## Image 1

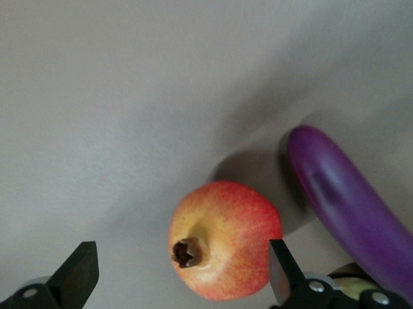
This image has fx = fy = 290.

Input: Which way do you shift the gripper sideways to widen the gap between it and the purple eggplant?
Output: left
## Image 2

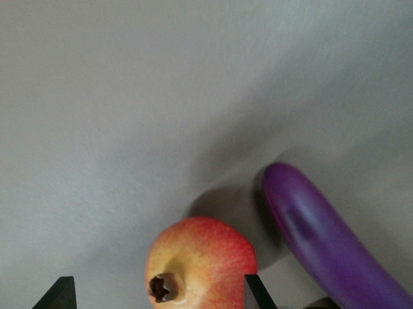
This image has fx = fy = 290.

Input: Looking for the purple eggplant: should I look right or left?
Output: right
